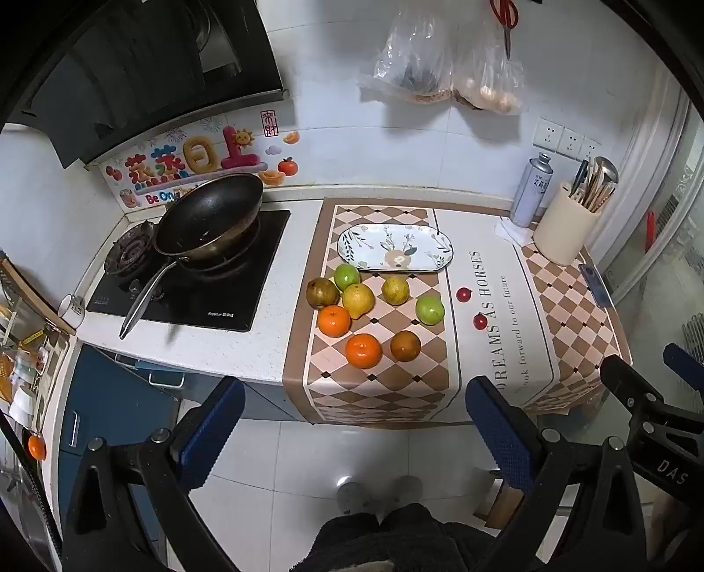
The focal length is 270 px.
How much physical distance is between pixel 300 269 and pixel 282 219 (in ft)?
0.674

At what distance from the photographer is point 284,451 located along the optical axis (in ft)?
3.454

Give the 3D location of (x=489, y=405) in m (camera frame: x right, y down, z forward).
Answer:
(0.051, 0.040, 0.087)

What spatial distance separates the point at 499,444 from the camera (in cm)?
7.6

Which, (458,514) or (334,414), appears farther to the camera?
(458,514)

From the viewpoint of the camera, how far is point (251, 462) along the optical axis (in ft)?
3.329

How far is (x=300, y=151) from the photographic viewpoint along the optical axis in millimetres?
665

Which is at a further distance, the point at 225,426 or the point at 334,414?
the point at 334,414

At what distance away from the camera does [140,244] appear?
27.00 inches

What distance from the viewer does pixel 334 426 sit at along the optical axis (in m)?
1.119

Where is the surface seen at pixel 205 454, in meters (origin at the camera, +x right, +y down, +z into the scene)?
(-0.049, 0.052, 0.069)

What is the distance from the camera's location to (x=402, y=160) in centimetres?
67.4

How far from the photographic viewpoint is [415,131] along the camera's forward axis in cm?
59.3

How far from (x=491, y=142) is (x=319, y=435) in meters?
1.282

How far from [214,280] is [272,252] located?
0.165m

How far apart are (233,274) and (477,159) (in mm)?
728

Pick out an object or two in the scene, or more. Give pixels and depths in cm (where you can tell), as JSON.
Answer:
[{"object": "empty oval patterned plate", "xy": [436, 260], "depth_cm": 61.5}, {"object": "checkered mat", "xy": [387, 387], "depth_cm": 46.0}, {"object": "spray can", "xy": [530, 192], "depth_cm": 60.0}, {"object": "utensil holder", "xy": [568, 229], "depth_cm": 52.2}, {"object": "black wok", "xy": [211, 220], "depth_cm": 65.8}, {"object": "phone", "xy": [596, 286]}]

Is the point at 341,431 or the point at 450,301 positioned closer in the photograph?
the point at 450,301
